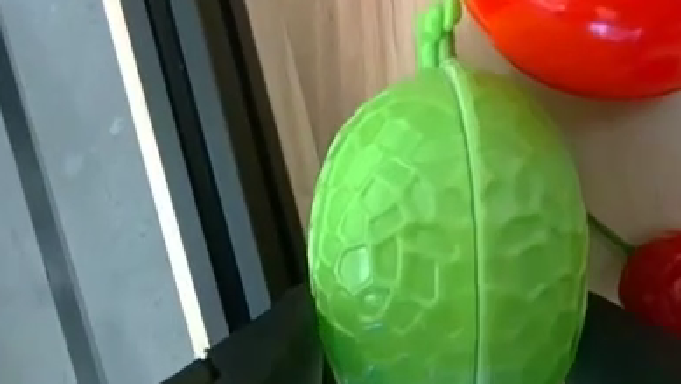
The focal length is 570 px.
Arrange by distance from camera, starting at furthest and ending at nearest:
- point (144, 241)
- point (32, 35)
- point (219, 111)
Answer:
point (32, 35) → point (144, 241) → point (219, 111)

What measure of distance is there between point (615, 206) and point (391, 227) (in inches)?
2.20

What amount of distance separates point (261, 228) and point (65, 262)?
1417 mm

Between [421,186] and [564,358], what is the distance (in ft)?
0.115

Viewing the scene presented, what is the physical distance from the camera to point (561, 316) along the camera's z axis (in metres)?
0.080

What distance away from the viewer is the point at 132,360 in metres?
1.325

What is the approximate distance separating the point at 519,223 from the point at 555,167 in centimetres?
1.2

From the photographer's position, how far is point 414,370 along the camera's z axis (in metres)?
0.081

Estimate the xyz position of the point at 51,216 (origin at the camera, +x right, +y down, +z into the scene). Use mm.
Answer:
(-680, 59, 1394)

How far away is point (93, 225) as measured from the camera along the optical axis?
133.7 cm

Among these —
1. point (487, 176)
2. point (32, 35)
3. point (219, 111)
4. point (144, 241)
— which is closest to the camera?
point (487, 176)

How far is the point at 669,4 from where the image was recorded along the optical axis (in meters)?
0.071

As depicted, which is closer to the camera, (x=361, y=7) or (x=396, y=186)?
(x=396, y=186)

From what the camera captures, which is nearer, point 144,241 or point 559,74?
point 559,74

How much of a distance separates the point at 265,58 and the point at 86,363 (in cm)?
145.1

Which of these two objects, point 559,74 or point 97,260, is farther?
point 97,260

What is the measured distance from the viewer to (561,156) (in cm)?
8.4

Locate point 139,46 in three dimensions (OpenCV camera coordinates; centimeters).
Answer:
(-4.5, -3.3, 13.4)

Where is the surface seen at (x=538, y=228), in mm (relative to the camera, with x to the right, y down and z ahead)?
(28, 5, 78)

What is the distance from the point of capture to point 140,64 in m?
0.134

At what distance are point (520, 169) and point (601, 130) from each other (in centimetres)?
4.1

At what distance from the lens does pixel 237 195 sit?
0.412 ft

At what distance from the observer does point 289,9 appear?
0.136 metres
